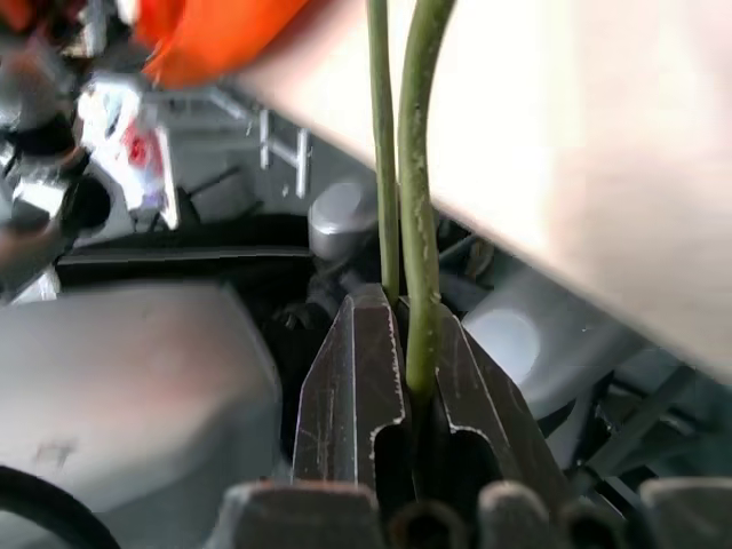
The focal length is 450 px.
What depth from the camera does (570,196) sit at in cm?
12.2

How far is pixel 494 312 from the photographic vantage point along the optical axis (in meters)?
0.324

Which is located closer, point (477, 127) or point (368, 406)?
point (368, 406)

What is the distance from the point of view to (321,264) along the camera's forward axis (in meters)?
0.503

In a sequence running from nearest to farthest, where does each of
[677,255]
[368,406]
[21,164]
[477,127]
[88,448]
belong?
[368,406]
[677,255]
[477,127]
[88,448]
[21,164]

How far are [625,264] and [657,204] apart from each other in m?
0.017

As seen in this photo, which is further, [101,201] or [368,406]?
[101,201]

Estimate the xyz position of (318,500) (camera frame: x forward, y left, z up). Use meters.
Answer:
(0.047, 0.004, -0.024)

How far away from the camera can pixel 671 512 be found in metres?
0.044

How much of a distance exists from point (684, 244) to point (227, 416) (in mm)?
261

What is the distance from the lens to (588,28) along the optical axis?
110 millimetres

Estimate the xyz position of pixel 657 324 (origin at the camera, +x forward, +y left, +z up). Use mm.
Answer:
(109, -73, -13)

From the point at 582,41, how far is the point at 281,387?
0.271 m

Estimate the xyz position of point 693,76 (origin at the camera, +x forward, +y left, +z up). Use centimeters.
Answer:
(9.4, -7.1, 4.1)

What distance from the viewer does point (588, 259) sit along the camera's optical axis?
121mm

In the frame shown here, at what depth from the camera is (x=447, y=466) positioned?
61mm

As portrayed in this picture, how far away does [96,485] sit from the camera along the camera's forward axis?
23.7cm

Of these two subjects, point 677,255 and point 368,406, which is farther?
point 677,255

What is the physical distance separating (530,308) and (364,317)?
26.1cm

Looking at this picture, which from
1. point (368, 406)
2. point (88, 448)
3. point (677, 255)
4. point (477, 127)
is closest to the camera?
point (368, 406)

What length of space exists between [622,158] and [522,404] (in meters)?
0.078

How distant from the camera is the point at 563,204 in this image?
0.407ft
